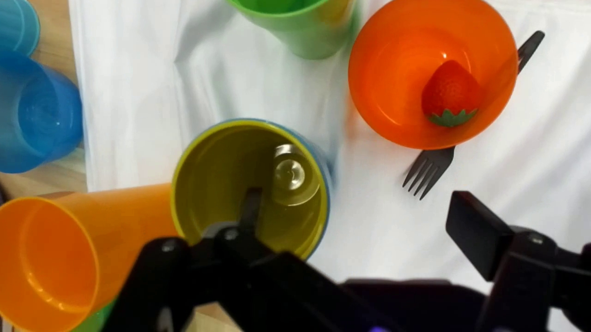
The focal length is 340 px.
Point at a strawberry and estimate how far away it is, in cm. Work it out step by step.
Position in the image: (450, 90)
Edge pixels: (430, 79), (471, 118)
Size in pixels = √((471 - 430)² + (118 - 79)²) = 57 px
Physical size ≈ 4.3 cm
Distance from the camera = focal length · physical size / size in pixels = 340 · 4.3 / 57 = 25.6 cm
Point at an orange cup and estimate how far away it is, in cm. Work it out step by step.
Position in the image: (106, 231)
Edge pixels: (81, 193), (92, 314)
Size in pixels = √((92 - 81)² + (314 - 193)²) = 121 px
Physical size ≈ 7.7 cm
Distance from the camera = focal length · physical size / size in pixels = 340 · 7.7 / 121 = 21.6 cm
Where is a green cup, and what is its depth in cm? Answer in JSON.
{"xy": [300, 30], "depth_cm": 19.7}
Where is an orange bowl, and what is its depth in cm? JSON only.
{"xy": [392, 79], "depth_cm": 29.8}
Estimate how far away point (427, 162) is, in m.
0.300
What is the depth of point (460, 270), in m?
0.302
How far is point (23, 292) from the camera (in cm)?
23.1
